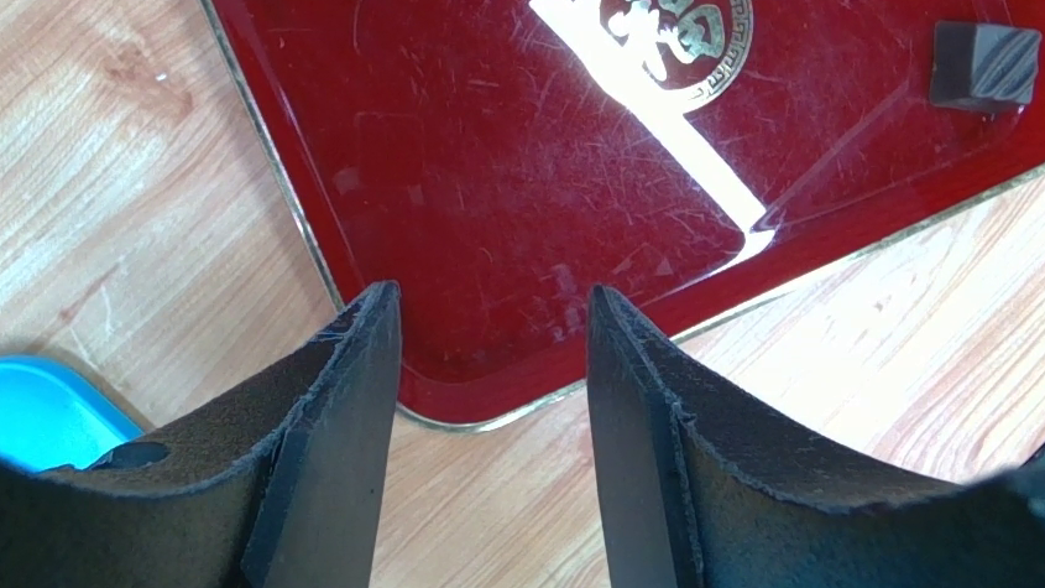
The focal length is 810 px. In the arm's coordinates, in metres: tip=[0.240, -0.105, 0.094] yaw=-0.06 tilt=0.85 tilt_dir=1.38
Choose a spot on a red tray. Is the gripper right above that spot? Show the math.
Red tray: pixel (307, 32)
Where the gripper would land: (452, 262)
Offset right in the image ≈ -0.042 m
Offset up in the image ≈ 0.065 m
Image right, in the arm's axes = (cos(yaw), sin(yaw)) = (cos(-0.06), sin(-0.06)) = (0.998, -0.060)
Image up, in the arm's axes = (-sin(yaw), cos(yaw)) = (0.060, 0.998)
Move = offset right × image right + offset up × image up = -0.042 × (0.998, -0.060) + 0.065 × (0.060, 0.998) = (-0.038, 0.067) m
Target = tip + move = (0.240, -0.105) + (-0.038, 0.067) = (0.202, -0.038) m
Length of the move = √((-0.038)² + 0.067²) = 0.077 m
Lined up (within 0.02 m)? 0.077 ≥ 0.02, so no
